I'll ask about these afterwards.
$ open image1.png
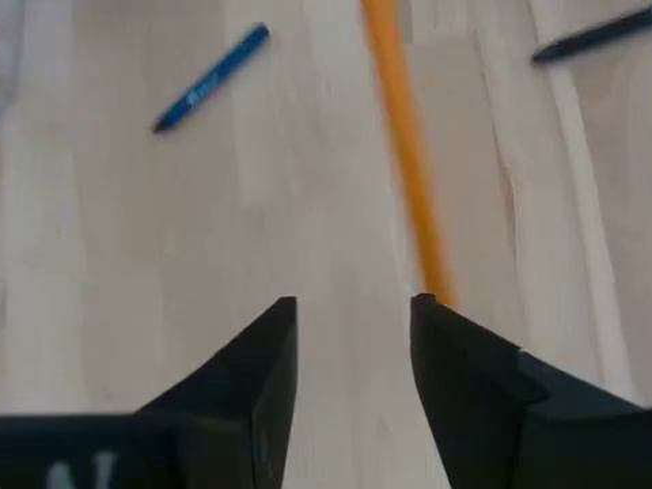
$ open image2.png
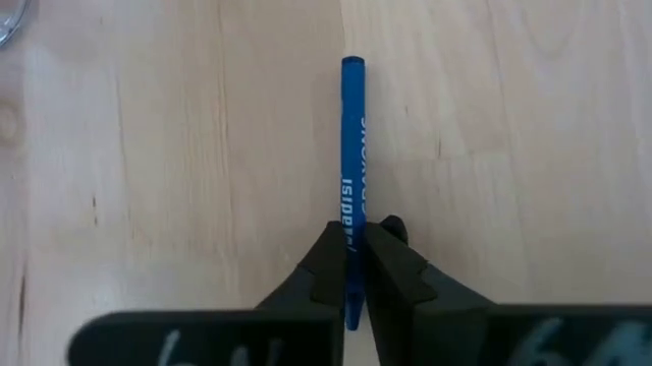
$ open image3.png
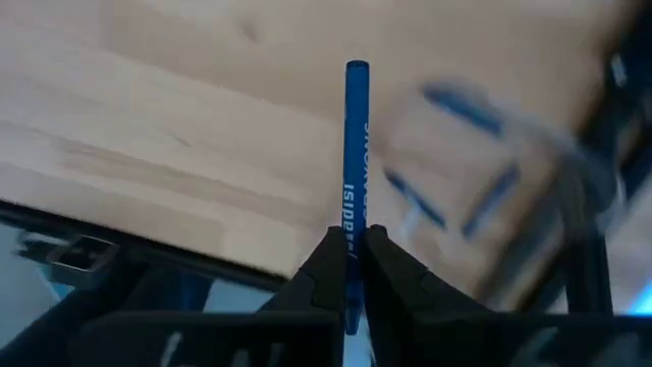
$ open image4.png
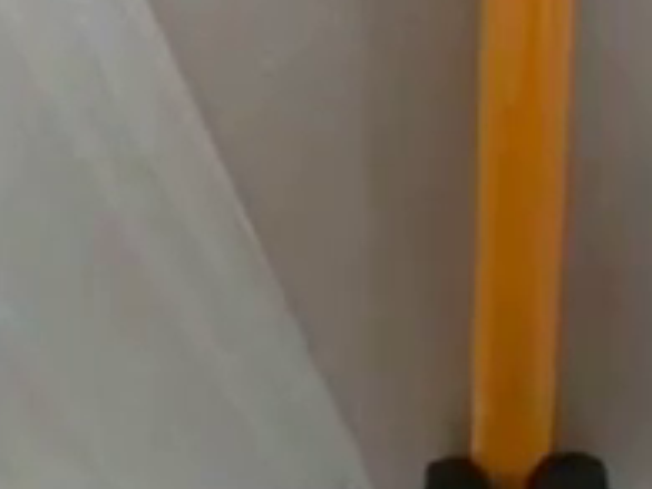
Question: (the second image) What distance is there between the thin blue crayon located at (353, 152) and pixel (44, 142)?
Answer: Approximately 12 centimeters.

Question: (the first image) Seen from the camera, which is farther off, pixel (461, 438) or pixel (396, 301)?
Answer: That's pixel (396, 301).

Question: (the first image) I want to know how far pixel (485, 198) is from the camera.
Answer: Pixel (485, 198) sits about 23 centimeters away.

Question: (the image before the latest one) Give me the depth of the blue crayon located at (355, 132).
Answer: The depth is 10 centimeters.

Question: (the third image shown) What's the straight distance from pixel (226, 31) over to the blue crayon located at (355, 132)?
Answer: It's about 24 centimeters.

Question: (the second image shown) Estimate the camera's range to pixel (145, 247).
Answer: Depth: 12 centimeters.

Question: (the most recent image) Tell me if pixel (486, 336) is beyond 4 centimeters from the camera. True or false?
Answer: true

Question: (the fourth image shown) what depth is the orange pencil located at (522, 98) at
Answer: The depth is 9 centimeters.

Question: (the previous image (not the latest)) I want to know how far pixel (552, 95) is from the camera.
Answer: Close to 30 centimeters.

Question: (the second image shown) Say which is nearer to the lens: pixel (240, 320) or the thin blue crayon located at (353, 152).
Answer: Pixel (240, 320), by the look of it.

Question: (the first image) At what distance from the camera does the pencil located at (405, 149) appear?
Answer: Its depth is about 24 centimeters.

